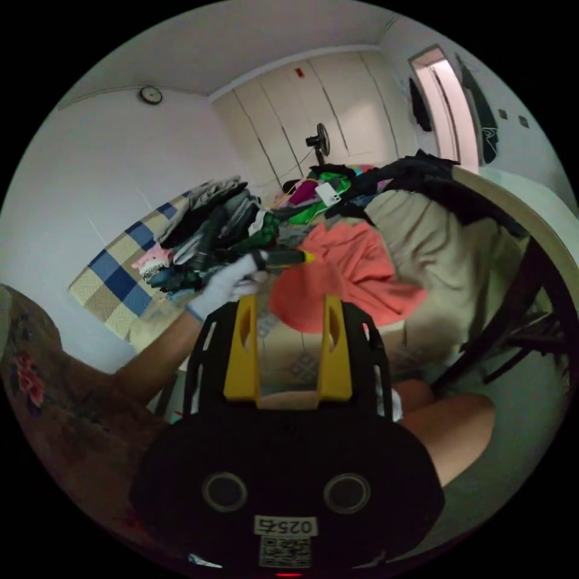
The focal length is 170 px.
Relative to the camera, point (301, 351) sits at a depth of 38 centimetres.
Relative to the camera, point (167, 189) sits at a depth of 120 centimetres.
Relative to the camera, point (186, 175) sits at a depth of 139 centimetres.
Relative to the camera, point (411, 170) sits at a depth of 53 centimetres.
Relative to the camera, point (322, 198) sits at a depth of 81 centimetres.
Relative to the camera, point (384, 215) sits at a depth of 51 centimetres.
